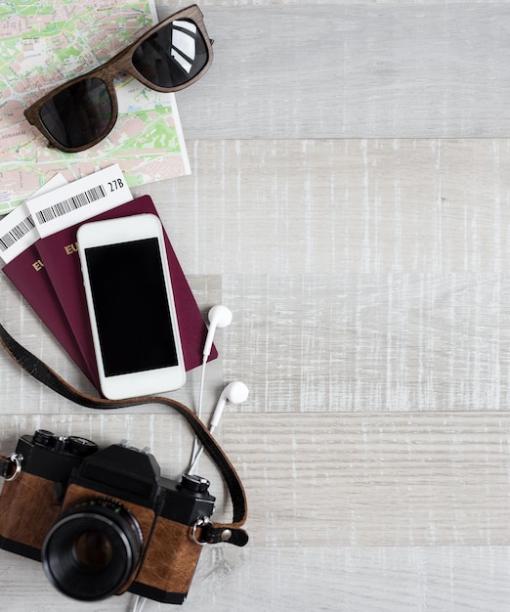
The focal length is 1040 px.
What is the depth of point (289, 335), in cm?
72.6
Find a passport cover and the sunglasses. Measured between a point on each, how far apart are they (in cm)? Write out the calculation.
Passport cover: at (75, 291), depth ≈ 71.5 cm
Sunglasses: at (142, 62), depth ≈ 69.8 cm
Difference across the image ≈ 16.2 cm
Depth difference = 71.5 − 69.8 = 1.7 cm
Distance = √(difference across the image² + depth difference²) = √(16.2² + 1.7²) = 16.3 cm
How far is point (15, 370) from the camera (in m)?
0.724
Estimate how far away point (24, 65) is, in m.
0.711
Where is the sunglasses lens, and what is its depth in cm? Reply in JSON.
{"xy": [172, 54], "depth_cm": 70.2}
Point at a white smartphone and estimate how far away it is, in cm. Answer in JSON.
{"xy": [130, 306], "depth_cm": 71.1}
